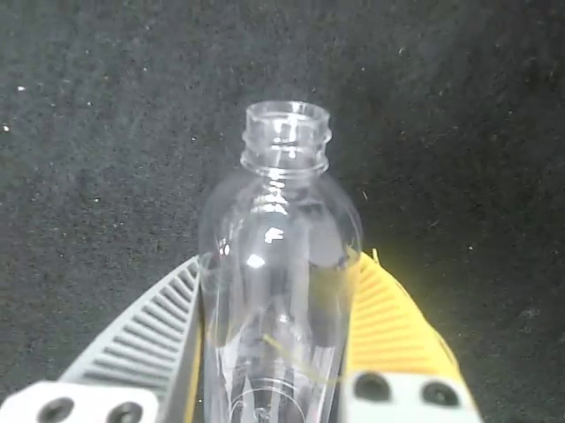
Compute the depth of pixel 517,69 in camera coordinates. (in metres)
I'd say 0.125 metres.
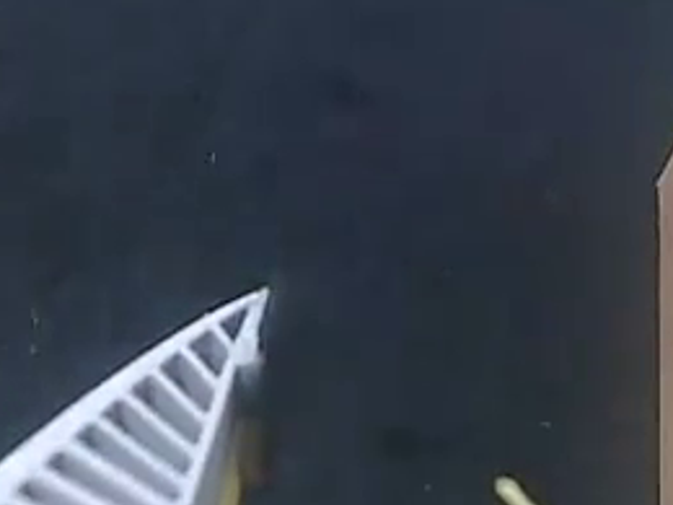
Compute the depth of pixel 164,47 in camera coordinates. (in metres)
I'd say 0.309 metres.
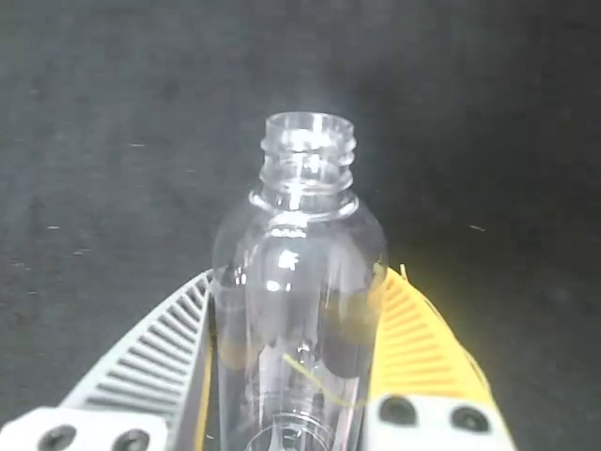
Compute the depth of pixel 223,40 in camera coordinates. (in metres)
I'd say 0.122 metres.
